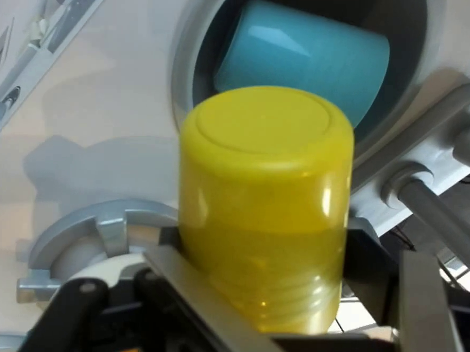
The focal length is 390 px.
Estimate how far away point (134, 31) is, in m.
0.181
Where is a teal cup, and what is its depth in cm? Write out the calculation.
Position in the image: (306, 61)
Endpoints: (228, 43), (381, 84)
Size in the image = √((381 - 228)² + (84 - 43)²) = 158 px
Physical size ≈ 8.8 cm
Distance = focal length · physical size / size in the image = 390 · 8.8 / 158 = 21.7 cm
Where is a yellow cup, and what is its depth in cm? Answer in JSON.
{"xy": [266, 175], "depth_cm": 11.0}
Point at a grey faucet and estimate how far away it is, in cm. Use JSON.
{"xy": [428, 138], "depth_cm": 26.0}
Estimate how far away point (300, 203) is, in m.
0.115
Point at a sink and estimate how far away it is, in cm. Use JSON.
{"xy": [189, 59], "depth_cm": 19.5}
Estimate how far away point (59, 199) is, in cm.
23.1
